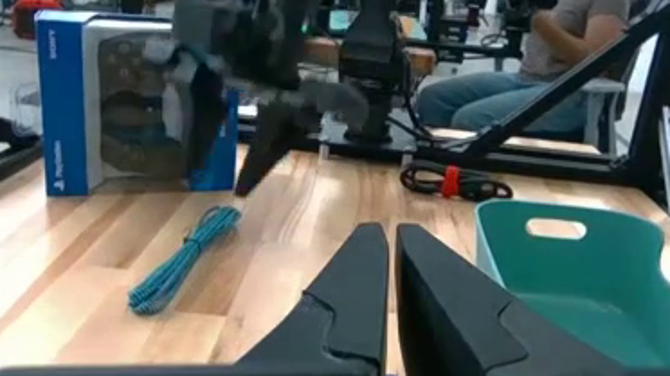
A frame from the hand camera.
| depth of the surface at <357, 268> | 9 cm |
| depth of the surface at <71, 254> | 47 cm |
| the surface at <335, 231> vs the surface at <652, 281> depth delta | 12 cm |
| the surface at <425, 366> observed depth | 8 cm |
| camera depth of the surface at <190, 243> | 48 cm |
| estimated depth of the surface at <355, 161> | 72 cm |
